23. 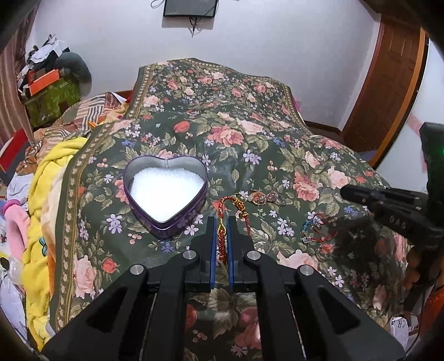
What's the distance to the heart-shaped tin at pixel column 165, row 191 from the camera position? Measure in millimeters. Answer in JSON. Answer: {"estimate_mm": 183}
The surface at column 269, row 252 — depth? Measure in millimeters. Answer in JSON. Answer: {"estimate_mm": 173}
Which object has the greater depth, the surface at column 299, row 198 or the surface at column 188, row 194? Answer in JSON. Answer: {"estimate": "surface at column 299, row 198"}
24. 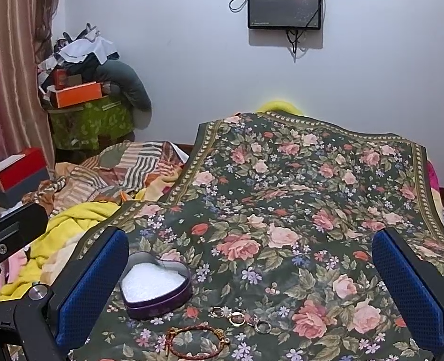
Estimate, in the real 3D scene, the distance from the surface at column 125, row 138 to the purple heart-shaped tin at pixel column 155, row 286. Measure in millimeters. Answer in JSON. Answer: {"estimate_mm": 1744}
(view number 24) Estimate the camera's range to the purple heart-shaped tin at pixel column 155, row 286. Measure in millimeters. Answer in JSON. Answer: {"estimate_mm": 362}
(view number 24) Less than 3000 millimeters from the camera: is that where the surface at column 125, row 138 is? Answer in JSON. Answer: {"estimate": true}
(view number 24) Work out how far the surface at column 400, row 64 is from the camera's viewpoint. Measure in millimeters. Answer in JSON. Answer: {"estimate_mm": 1258}
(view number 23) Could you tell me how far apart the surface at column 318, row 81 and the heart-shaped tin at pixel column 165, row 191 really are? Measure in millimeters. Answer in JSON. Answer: {"estimate_mm": 1995}
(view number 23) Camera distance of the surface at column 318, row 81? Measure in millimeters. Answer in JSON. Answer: {"estimate_mm": 1431}
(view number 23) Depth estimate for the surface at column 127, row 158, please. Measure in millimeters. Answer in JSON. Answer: {"estimate_mm": 232}
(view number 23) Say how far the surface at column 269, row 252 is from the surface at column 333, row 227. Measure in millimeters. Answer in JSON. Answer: {"estimate_mm": 110}
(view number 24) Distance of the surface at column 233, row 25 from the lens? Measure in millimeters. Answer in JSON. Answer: {"estimate_mm": 1481}
